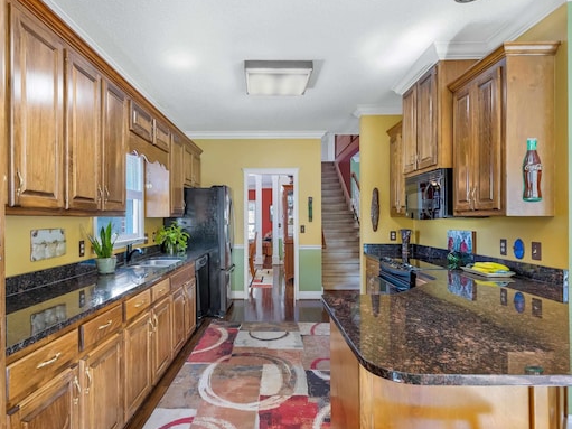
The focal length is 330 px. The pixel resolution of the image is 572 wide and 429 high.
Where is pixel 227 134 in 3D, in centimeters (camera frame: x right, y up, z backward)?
(-96, 128, -530)

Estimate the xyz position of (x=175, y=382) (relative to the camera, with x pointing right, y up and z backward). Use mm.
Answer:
(-907, -1368, -2579)

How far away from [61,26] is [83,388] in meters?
1.87

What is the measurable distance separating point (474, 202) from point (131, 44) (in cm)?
293

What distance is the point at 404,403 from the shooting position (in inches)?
42.5

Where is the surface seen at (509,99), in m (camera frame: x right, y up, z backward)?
(1.44, 0.74, -2.23)

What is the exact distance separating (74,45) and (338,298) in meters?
2.06

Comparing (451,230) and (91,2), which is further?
(451,230)

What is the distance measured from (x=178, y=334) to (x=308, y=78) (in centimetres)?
271

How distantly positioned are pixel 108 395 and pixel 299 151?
4.37 meters

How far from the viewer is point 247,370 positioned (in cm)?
281

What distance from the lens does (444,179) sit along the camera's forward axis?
9.25ft

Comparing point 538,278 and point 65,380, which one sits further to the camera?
point 538,278

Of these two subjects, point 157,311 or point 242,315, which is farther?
point 242,315

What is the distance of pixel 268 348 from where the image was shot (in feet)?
10.8

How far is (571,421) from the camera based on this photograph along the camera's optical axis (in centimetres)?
199

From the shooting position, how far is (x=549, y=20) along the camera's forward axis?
227 cm

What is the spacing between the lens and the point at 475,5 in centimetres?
230

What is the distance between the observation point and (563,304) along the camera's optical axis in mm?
1580

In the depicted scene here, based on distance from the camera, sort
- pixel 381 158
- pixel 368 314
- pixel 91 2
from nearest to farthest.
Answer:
pixel 368 314 → pixel 91 2 → pixel 381 158

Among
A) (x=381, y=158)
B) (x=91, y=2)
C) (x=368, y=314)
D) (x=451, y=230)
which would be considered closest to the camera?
(x=368, y=314)

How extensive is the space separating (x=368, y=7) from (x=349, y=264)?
4662 mm

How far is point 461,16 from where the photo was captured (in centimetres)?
243
